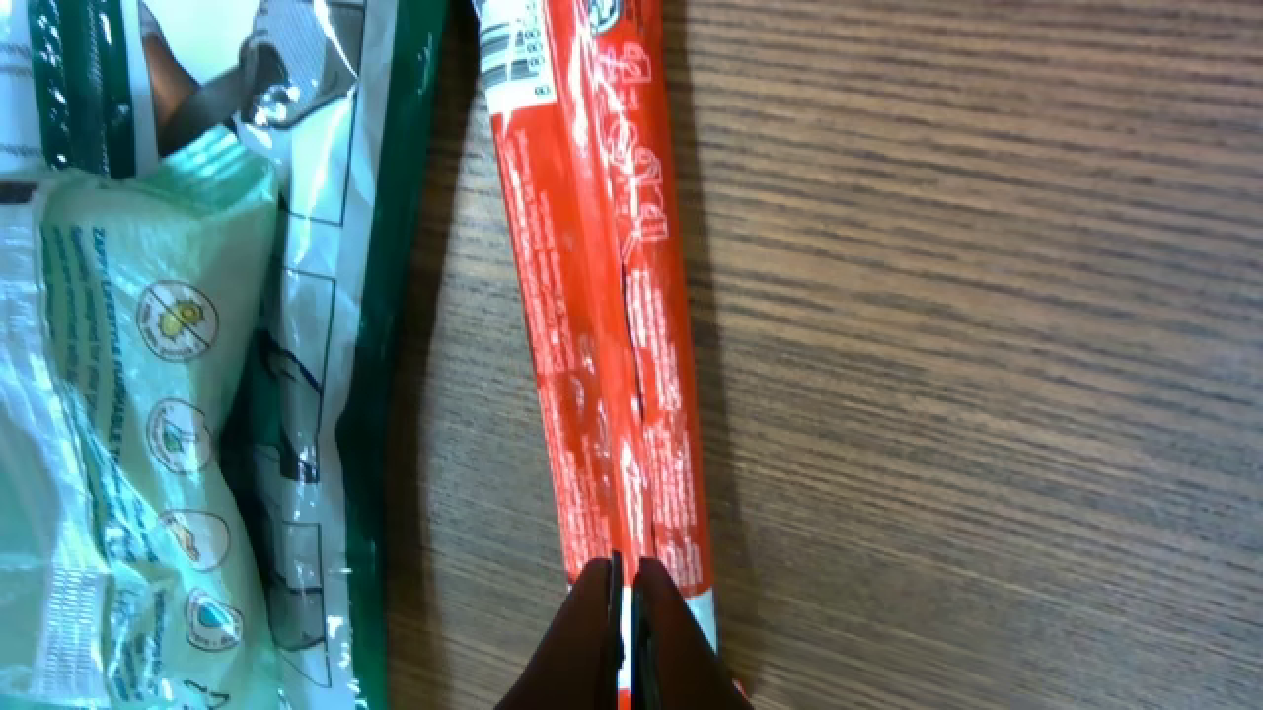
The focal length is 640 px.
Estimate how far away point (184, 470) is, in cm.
10.5
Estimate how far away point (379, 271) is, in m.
0.11
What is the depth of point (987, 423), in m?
0.10
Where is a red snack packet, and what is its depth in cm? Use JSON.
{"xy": [573, 50], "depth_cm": 10.1}
